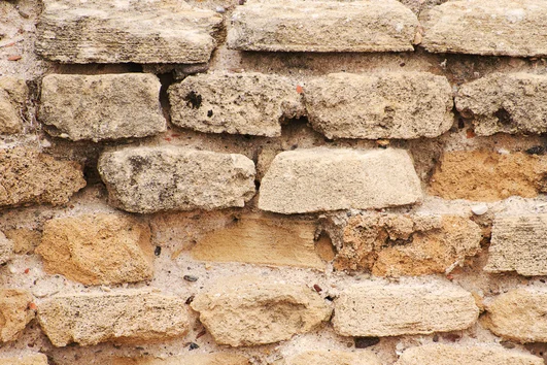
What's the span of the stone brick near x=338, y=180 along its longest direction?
28 centimeters

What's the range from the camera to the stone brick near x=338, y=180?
180 centimeters

